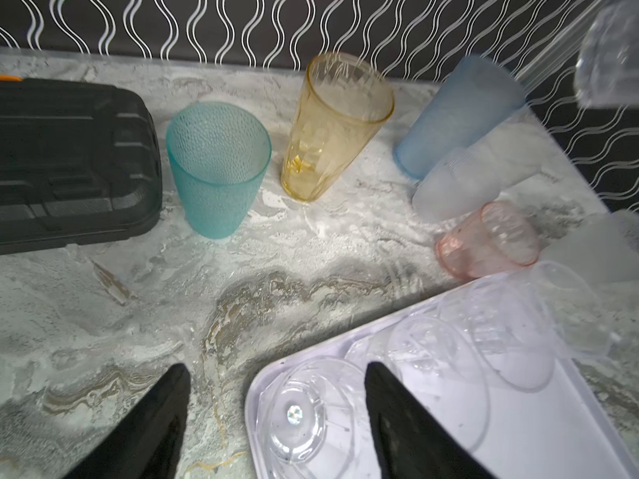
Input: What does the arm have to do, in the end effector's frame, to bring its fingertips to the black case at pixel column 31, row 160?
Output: left: 19.6cm, up: 3.6cm and forward: 14.8cm
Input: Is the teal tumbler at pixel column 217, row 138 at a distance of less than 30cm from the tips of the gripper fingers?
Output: yes
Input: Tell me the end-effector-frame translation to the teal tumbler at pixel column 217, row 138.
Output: left: 5.5cm, up: 4.5cm and forward: 18.5cm
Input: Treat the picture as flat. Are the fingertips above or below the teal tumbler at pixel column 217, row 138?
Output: below
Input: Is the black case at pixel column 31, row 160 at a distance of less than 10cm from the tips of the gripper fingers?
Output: no
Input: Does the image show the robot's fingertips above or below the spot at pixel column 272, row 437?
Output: above
